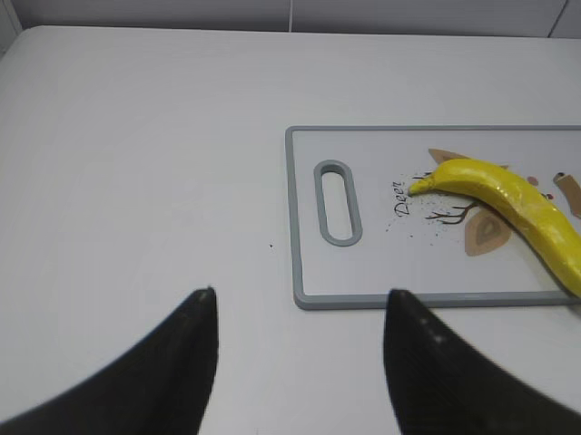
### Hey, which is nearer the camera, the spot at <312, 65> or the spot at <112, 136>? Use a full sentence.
Of the spot at <312, 65> and the spot at <112, 136>, the lower depth value goes to the spot at <112, 136>.

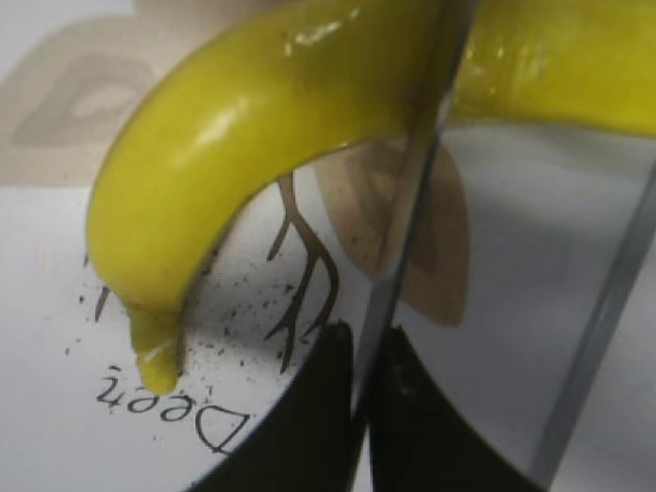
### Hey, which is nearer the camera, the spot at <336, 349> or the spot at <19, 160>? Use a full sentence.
Of the spot at <336, 349> and the spot at <19, 160>, the lower depth value goes to the spot at <336, 349>.

